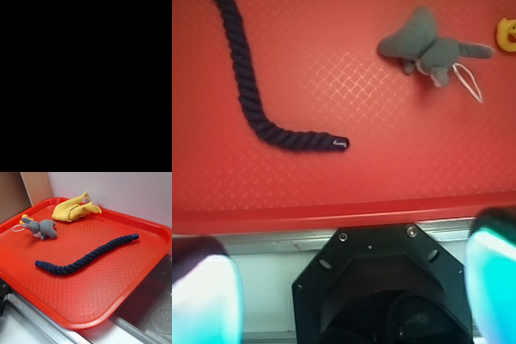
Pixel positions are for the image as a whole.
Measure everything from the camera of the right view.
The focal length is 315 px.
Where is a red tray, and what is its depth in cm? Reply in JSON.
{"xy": [354, 196], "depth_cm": 28.6}
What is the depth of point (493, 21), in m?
0.298
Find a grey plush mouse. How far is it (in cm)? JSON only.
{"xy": [433, 49], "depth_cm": 25.8}
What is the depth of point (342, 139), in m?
0.285
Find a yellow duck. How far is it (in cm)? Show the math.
Location: (514, 35)
Edge pixels: (514, 19), (514, 52)
Size in pixels = 52 - 19 = 33 px
Real size ~ 3.0 cm
Depth = focal length * real size / size in pixels = 315 * 3.0 / 33 = 28.6 cm
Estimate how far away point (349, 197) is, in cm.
28.6
